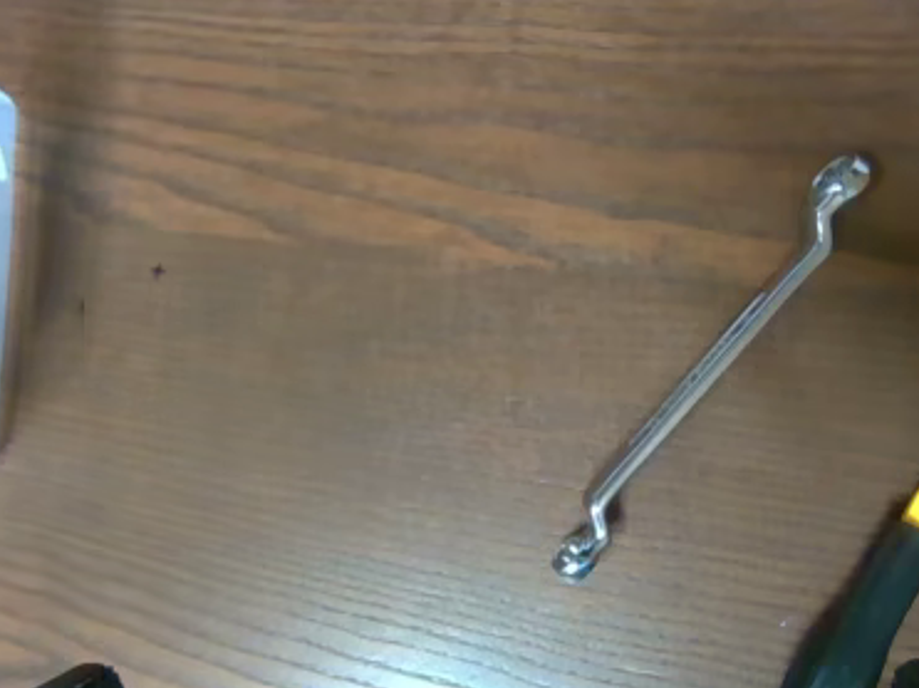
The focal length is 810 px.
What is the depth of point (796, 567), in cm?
25.8
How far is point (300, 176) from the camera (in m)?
0.310
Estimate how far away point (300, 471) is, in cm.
30.1
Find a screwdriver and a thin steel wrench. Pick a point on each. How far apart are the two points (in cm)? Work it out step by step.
Screwdriver: at (910, 575), depth ≈ 23.9 cm
Thin steel wrench: at (712, 365), depth ≈ 26.9 cm
Gap across the image ≈ 8.3 cm
Depth gap = 26.9 - 23.9 = 3.0 cm
Straight-line distance = sqrt(gap across the image^2 + depth gap^2) = sqrt(8.3^2 + 3.0^2) = 8.8 cm
